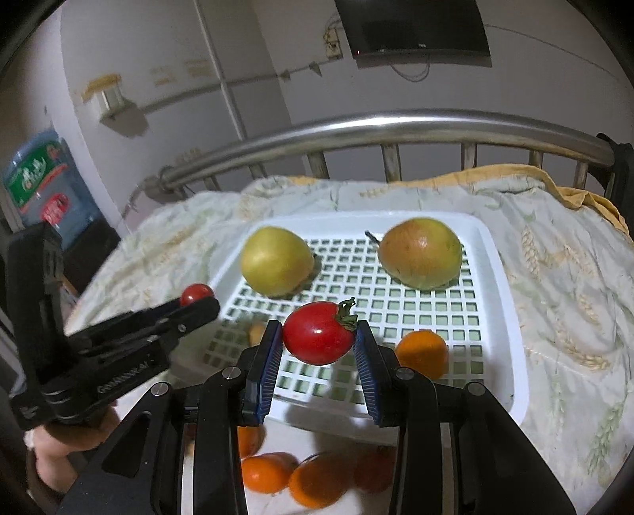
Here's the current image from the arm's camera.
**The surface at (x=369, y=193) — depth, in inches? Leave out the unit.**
14.5

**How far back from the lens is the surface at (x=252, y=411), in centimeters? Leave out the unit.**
6.2

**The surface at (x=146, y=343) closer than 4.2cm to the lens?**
no

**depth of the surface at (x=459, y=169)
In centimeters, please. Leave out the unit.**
115.1

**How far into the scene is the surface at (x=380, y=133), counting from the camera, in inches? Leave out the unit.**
13.6

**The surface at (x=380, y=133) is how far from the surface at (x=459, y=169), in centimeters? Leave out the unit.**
113.5

